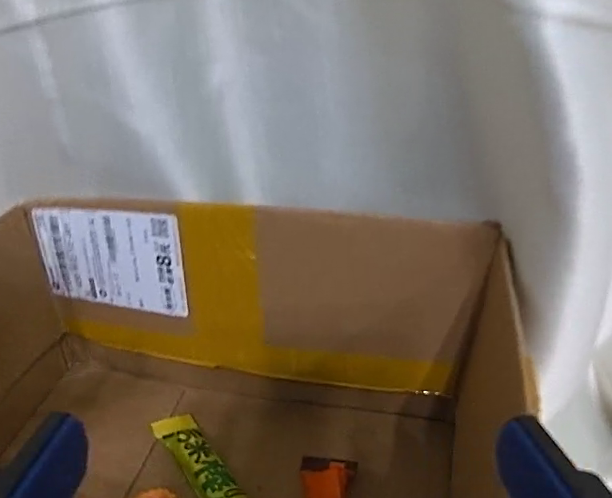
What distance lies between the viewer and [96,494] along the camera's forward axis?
288 mm

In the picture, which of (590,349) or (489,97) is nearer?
(489,97)

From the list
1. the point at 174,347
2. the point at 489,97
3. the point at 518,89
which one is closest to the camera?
the point at 518,89

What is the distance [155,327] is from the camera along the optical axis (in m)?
0.350

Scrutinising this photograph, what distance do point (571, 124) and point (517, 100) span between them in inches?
1.01

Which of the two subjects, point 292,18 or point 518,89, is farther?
point 292,18

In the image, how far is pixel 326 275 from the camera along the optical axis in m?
0.295

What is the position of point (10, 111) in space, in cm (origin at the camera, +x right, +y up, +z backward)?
(-20.1, 9.7, -28.1)

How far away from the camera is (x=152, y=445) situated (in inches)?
12.86

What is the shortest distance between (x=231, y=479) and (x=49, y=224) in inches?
8.97

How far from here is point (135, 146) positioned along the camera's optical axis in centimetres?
29.9

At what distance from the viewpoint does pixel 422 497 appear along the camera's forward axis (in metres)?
0.284

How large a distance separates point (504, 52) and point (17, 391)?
396mm

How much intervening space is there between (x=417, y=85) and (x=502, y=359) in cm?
14.0

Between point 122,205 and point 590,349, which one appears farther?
point 122,205

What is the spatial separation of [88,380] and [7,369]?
0.079 m

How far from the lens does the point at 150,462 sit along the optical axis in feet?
1.029

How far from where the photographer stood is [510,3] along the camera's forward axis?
0.148 m

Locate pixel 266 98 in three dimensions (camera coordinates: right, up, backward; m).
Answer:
(-0.023, 0.088, -0.276)

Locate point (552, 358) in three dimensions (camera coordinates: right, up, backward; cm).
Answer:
(12.5, -5.4, -22.2)

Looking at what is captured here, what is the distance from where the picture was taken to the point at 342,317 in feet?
1.002

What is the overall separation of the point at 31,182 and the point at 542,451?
0.354m

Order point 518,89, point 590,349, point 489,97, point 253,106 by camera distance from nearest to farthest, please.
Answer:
point 518,89 < point 489,97 < point 590,349 < point 253,106
